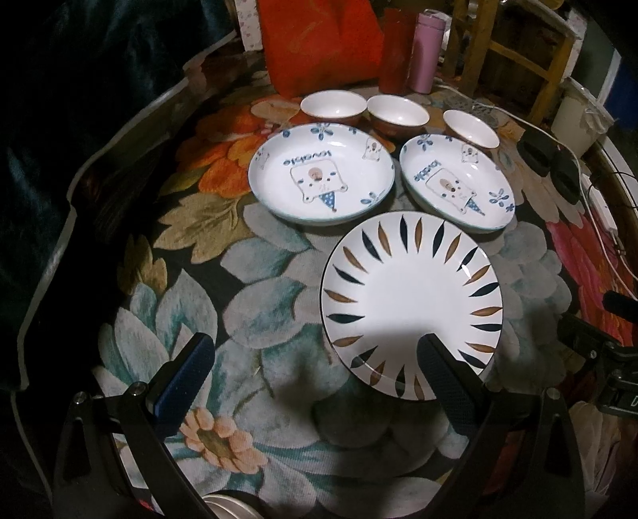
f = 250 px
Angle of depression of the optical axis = 62°
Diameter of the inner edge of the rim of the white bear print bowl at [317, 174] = 17.7 cm
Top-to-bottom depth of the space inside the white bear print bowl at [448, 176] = 3.0 cm
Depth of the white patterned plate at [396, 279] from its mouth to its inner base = 2.7 cm
